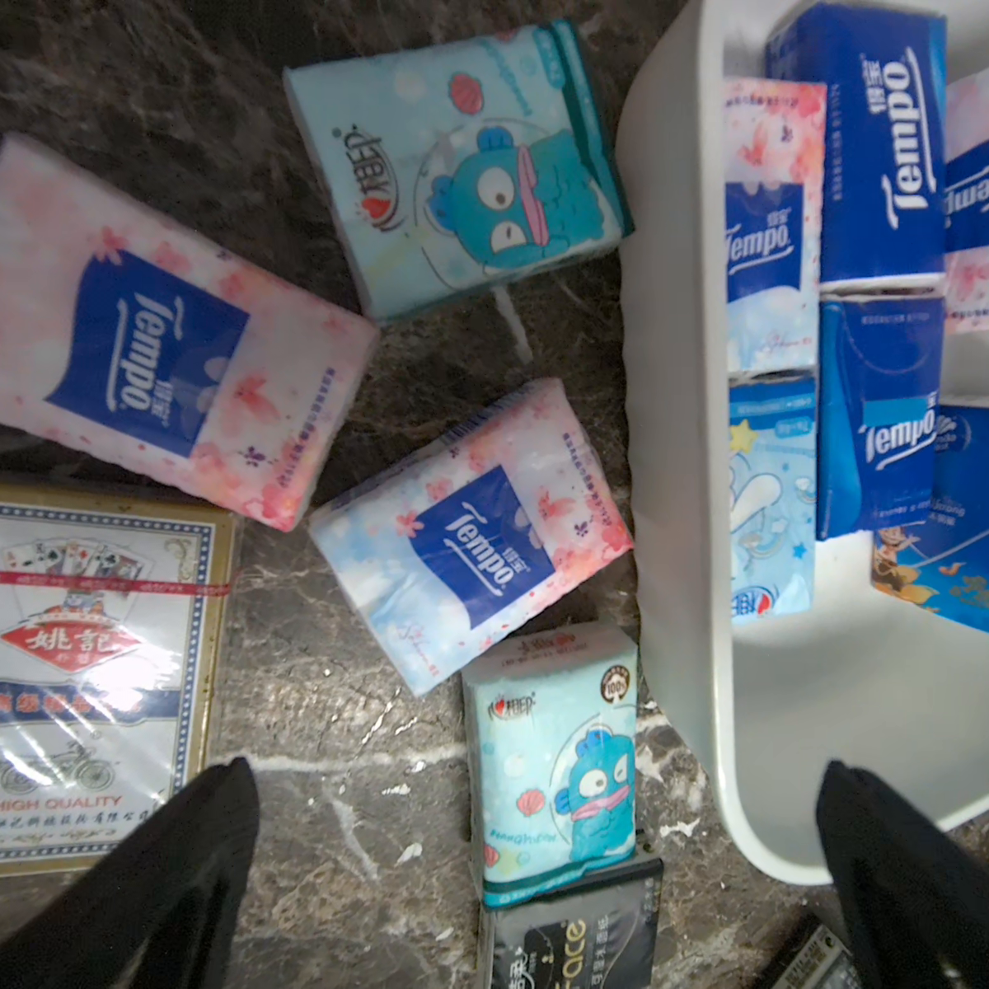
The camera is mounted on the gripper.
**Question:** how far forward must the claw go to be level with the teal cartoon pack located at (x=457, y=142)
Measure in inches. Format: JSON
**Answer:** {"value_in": 3.4}

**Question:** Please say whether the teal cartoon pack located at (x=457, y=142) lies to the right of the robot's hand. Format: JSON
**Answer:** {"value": false}

